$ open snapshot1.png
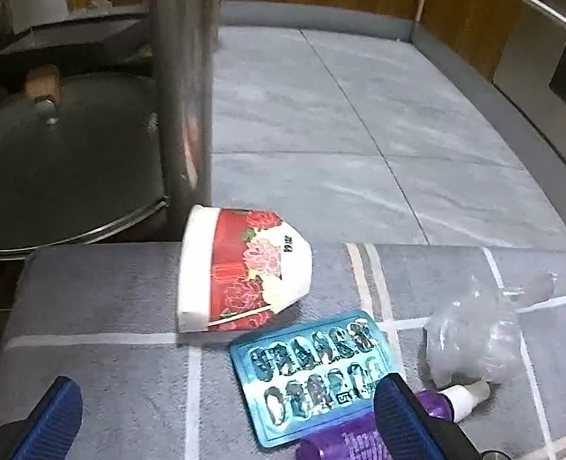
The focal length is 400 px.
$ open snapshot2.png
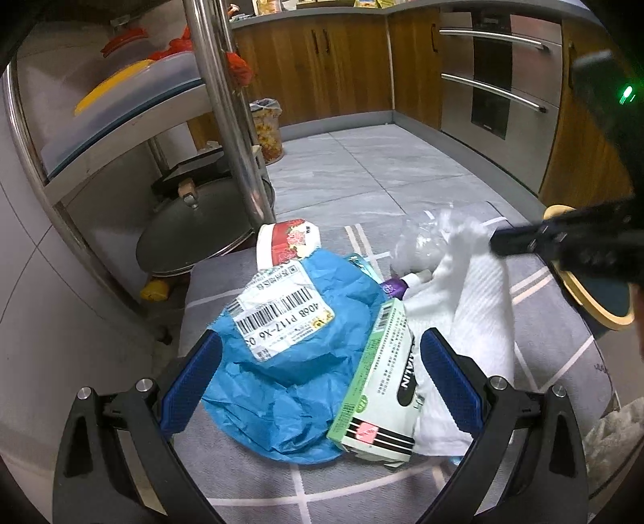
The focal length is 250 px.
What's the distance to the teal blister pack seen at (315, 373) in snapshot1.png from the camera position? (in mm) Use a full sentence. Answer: The teal blister pack seen at (315, 373) in snapshot1.png sits 227 millimetres from the camera.
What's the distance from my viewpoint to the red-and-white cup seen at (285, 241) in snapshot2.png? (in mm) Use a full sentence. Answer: The z-distance from the camera to the red-and-white cup seen at (285, 241) in snapshot2.png is 313 millimetres.
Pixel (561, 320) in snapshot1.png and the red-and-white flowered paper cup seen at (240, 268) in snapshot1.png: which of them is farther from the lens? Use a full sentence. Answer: From the camera's viewpoint, the farther of pixel (561, 320) in snapshot1.png and the red-and-white flowered paper cup seen at (240, 268) in snapshot1.png is pixel (561, 320) in snapshot1.png.
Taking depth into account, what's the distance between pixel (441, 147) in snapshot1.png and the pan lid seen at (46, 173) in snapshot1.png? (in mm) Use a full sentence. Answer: The distance of pixel (441, 147) in snapshot1.png from the pan lid seen at (46, 173) in snapshot1.png is about 832 millimetres.
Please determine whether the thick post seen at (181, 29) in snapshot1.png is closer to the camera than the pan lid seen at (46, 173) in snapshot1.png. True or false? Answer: True
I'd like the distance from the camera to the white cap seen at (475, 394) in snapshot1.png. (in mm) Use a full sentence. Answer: Seen from the camera, the white cap seen at (475, 394) in snapshot1.png lies at a depth of 217 millimetres.
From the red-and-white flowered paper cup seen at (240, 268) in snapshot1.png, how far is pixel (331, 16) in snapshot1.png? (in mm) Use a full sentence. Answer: The actual distance between the red-and-white flowered paper cup seen at (240, 268) in snapshot1.png and pixel (331, 16) in snapshot1.png is close to 1327 millimetres.
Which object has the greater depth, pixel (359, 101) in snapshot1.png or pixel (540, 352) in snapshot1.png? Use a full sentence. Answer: As for pixel (359, 101) in snapshot1.png and pixel (540, 352) in snapshot1.png, the farther away is pixel (359, 101) in snapshot1.png.
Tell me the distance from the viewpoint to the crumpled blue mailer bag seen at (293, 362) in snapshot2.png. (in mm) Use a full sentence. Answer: The scene depth at the crumpled blue mailer bag seen at (293, 362) in snapshot2.png is 180 millimetres.
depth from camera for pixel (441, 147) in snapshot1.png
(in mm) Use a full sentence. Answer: The camera is separated from pixel (441, 147) in snapshot1.png by 893 millimetres.
